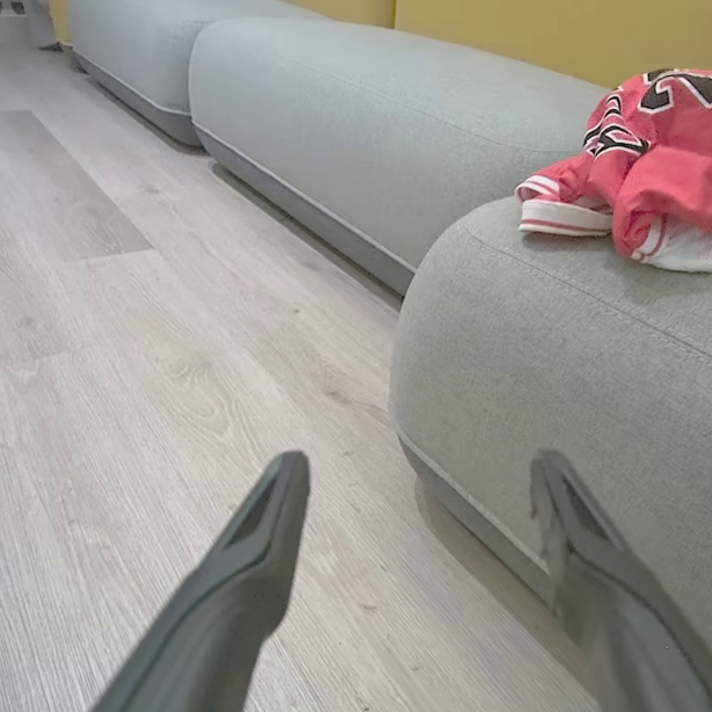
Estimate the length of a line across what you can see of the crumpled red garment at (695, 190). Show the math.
Actual span: about 14.1 cm
Edges: (692, 273), (701, 70)
Span in pixels = sqrt((701 - 692)^2 + (273 - 70)^2) = 203 px
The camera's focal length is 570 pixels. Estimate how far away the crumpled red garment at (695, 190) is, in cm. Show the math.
Distance = focal length * actual span / span in pixels = 570 * 14.1 / 203 = 39.6 cm
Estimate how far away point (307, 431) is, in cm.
76.3
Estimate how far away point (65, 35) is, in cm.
228.9
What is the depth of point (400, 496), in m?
0.691
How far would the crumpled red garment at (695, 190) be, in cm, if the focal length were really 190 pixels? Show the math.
Distance = focal length * actual span / span in pixels = 190 * 14.1 / 203 = 13.2 cm
